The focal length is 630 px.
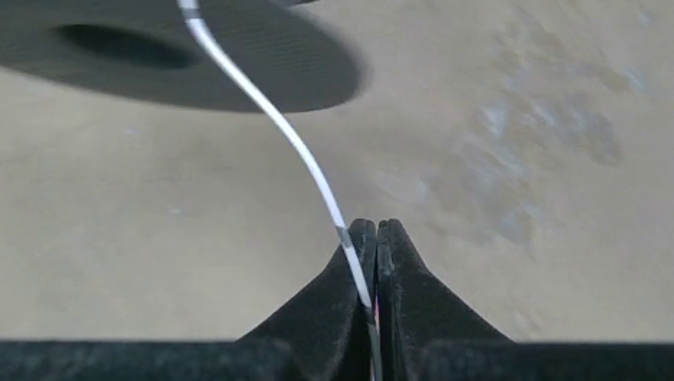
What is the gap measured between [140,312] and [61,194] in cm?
10.6

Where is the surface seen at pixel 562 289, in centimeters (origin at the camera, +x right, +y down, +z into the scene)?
(14.9, 6.6, 40.6)

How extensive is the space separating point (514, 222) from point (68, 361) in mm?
406

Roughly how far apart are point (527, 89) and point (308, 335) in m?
0.388

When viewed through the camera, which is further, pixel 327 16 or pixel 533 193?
pixel 327 16

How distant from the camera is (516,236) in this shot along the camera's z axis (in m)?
0.416

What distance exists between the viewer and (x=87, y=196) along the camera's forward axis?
0.462m

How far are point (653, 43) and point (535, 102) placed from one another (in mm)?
96

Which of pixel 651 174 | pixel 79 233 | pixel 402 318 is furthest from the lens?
pixel 79 233

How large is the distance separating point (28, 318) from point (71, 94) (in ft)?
0.537

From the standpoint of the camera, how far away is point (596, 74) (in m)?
0.428

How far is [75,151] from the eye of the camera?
0.470 meters

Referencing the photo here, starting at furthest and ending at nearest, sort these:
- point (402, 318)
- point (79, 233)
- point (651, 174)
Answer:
point (79, 233) > point (651, 174) > point (402, 318)

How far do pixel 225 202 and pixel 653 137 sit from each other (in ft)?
0.988

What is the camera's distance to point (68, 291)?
1.482 ft

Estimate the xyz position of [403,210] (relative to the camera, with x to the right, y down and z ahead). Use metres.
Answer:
(0.047, 0.014, 0.429)

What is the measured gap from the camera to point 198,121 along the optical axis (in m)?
0.461

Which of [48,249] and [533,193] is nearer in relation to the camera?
[533,193]

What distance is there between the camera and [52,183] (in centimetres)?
46.8

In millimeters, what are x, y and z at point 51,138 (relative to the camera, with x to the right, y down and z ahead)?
(-210, -39, 474)

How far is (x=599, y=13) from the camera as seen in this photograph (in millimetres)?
435

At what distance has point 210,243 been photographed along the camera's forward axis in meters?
0.444

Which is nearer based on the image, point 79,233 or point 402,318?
point 402,318
